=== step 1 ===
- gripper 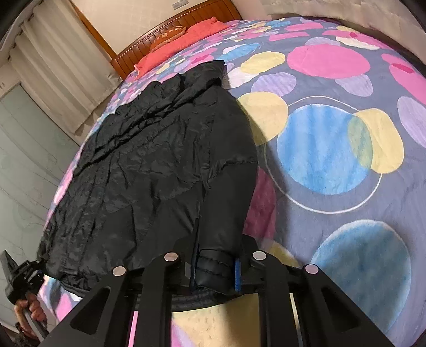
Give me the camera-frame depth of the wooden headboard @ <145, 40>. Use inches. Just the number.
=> 52
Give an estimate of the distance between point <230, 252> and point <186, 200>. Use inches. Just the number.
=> 4
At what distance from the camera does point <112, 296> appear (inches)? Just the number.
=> 2
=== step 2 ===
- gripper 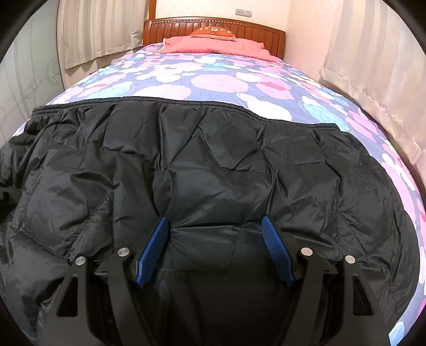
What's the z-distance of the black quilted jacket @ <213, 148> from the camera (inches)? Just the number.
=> 5
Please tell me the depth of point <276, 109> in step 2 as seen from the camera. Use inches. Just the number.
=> 12
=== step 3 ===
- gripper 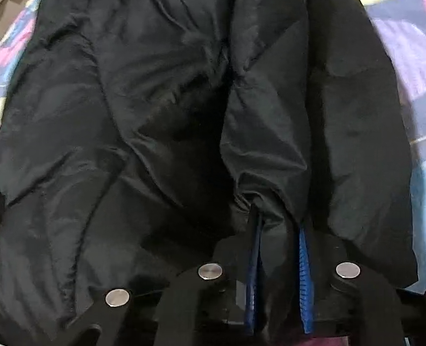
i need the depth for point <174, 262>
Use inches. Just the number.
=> 4
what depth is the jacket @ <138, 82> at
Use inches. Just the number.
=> 6
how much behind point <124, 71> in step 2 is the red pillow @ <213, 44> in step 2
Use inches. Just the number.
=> 16
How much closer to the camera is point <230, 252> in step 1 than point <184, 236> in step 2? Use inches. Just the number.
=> 1
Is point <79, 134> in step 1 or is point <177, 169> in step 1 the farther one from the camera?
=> point <79, 134> in step 1
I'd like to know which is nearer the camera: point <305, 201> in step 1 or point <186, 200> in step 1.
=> point <305, 201> in step 1
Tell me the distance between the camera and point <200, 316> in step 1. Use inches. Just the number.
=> 4
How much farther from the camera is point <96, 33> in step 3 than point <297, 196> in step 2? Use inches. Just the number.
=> 2
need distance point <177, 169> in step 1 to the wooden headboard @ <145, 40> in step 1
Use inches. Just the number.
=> 76
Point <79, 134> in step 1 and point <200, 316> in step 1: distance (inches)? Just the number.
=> 110
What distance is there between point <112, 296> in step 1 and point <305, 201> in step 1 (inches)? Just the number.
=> 6
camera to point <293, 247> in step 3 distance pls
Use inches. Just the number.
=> 4
